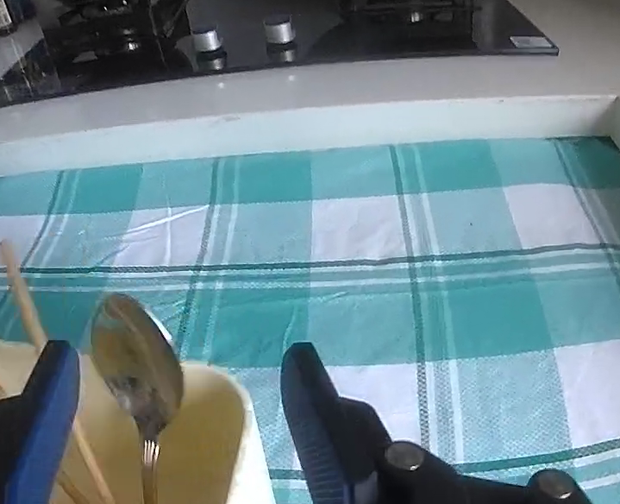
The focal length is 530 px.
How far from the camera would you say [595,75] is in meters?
0.505

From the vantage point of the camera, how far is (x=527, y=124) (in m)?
0.499

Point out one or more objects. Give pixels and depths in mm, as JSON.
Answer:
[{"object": "metal spoon", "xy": [139, 375], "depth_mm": 200}, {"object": "cream utensil holder", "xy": [230, 488], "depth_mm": 172}]

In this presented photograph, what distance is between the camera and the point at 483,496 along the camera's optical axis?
0.082m

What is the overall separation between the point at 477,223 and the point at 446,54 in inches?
8.80

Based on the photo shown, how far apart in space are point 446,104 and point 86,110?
1.266ft

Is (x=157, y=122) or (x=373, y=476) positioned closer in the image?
(x=373, y=476)

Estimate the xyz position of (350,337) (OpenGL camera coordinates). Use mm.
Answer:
(30, -60, -369)

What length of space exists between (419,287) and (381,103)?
190 mm

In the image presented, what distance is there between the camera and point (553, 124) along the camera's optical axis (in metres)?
0.498

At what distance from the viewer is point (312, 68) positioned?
555 millimetres

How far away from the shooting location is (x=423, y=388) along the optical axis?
334 millimetres

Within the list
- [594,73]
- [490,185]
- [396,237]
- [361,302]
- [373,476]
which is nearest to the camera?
[373,476]

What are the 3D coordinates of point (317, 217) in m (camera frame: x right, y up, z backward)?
(0.007, 0.029, -0.459)

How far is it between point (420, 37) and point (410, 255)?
12.27 inches

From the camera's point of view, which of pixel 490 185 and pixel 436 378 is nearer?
pixel 436 378

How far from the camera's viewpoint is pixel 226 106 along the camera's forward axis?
51.2cm

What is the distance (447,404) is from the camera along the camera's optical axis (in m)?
0.324
